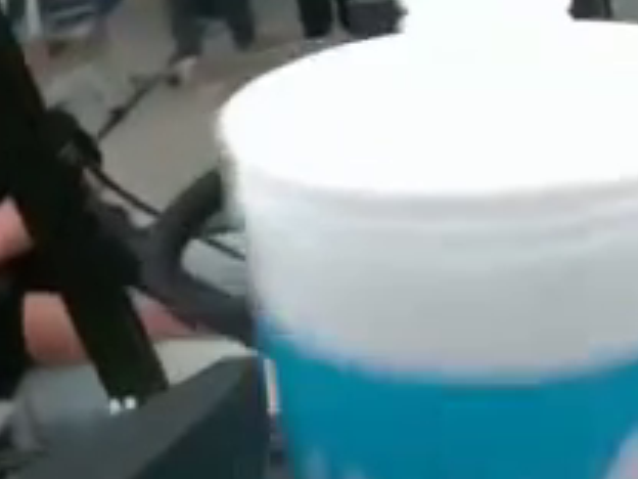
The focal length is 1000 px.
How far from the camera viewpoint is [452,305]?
0.08 meters

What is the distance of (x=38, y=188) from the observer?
667 millimetres

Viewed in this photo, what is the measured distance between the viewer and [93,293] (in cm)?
70.3

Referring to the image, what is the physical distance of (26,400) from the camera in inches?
52.37

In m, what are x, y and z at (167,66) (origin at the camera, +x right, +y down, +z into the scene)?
(-0.604, -0.716, 4.247)

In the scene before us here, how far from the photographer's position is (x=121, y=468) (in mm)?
80

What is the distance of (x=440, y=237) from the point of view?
77mm

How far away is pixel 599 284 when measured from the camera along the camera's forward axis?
7.7 cm

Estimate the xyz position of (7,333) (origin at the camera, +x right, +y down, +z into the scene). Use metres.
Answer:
(-0.402, 0.123, 1.398)

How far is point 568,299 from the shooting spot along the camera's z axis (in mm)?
78

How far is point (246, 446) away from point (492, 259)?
3.7 centimetres

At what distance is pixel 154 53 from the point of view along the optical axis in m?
4.36

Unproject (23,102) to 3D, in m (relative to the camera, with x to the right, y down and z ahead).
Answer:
(-0.178, -0.084, 0.646)
